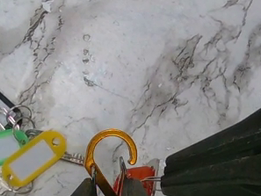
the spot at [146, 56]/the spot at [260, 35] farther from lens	the spot at [260, 35]
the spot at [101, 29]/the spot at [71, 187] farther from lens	the spot at [101, 29]
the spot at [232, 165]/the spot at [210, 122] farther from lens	the spot at [210, 122]
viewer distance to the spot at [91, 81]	26.6 cm
